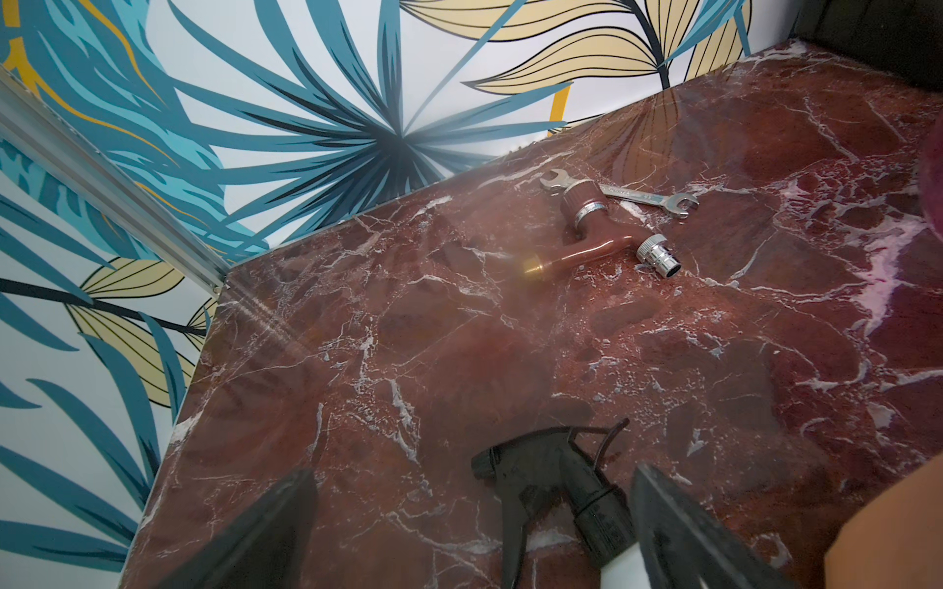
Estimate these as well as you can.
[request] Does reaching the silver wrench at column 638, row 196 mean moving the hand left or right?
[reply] right
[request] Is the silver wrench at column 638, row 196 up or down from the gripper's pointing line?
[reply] up
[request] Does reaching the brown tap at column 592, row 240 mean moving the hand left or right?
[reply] right
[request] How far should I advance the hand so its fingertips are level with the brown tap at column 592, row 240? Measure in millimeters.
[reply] 199 mm
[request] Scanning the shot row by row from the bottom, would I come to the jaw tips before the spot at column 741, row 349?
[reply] yes
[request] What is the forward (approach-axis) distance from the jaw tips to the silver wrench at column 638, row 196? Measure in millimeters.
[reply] 255 mm
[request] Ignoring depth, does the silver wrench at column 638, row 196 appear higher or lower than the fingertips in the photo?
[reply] higher
